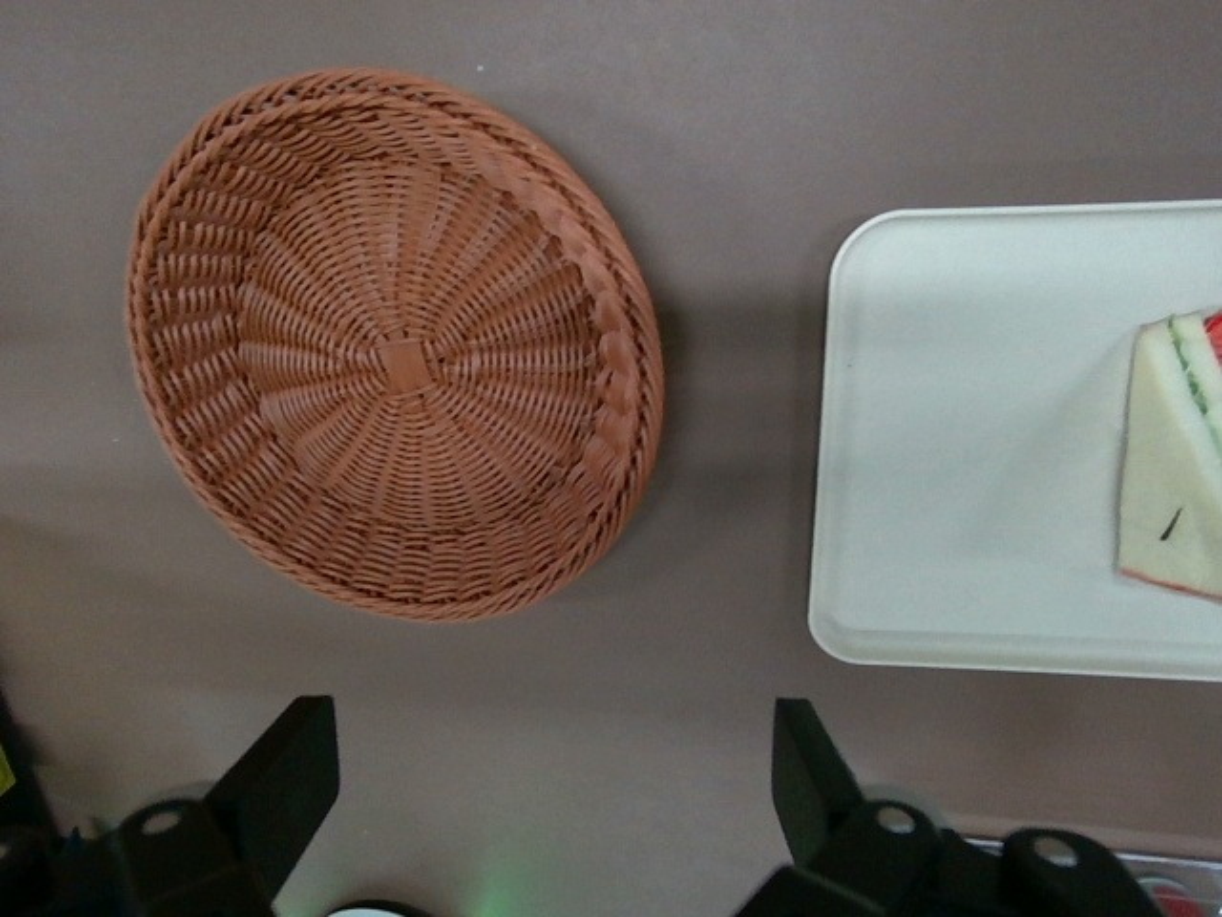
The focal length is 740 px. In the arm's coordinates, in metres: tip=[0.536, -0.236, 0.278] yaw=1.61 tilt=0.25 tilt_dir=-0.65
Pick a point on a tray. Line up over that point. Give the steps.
Tray: at (982, 325)
Going straight down, the gripper lands at: (659, 418)
Offset right in the picture ~ 0.162 m
Offset up in the picture ~ 0.041 m
Picture right, in the arm's axes = (cos(yaw), sin(yaw)) = (cos(1.61), sin(1.61)) = (-0.039, 0.999)
Picture up, in the arm's axes = (-sin(yaw), cos(yaw)) = (-0.999, -0.039)
Move = offset right * picture right + offset up * picture up = 0.162 * (-0.039, 0.999) + 0.041 * (-0.999, -0.039) = (-0.047, 0.160) m
Goal = tip + move = (0.536, -0.236) + (-0.047, 0.160) = (0.489, -0.076) m
Length of the move = sqrt((-0.047)**2 + 0.160**2) = 0.167 m
Lined up before moving (within 0.02 m)? 0.167 >= 0.02, so no
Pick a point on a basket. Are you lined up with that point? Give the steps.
Basket: at (392, 329)
Going straight down, the gripper lands at: (659, 418)
Offset right in the picture ~ -0.156 m
Offset up in the picture ~ 0.035 m
Picture right, in the arm's axes = (cos(yaw), sin(yaw)) = (cos(1.61), sin(1.61)) = (-0.039, 0.999)
Picture up, in the arm's axes = (-sin(yaw), cos(yaw)) = (-0.999, -0.039)
Move = offset right * picture right + offset up * picture up = -0.156 * (-0.039, 0.999) + 0.035 * (-0.999, -0.039) = (-0.029, -0.157) m
Goal = tip + move = (0.536, -0.236) + (-0.029, -0.157) = (0.507, -0.393) m
Length of the move = sqrt((-0.029)**2 + (-0.157)**2) = 0.160 m
Lined up (within 0.02 m)? 0.160 >= 0.02, so no
